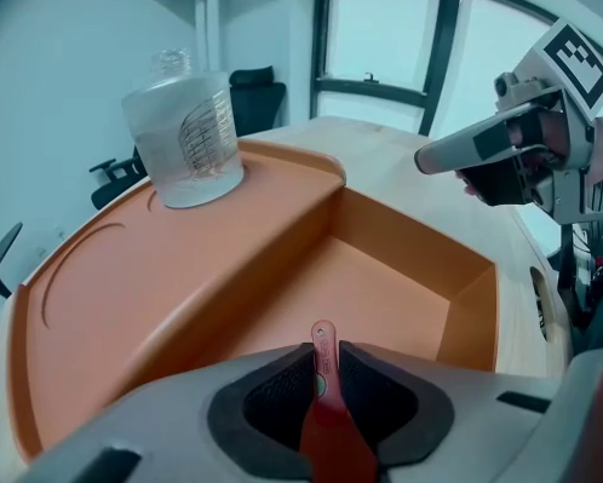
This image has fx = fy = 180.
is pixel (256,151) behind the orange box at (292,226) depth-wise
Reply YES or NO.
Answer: YES.
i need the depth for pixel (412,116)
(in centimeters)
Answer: 101.5
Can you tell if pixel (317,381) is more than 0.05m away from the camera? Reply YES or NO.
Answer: YES.
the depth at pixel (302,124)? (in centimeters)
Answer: 61.6
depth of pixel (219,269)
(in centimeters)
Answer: 7.7
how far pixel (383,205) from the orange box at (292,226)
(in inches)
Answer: 2.6
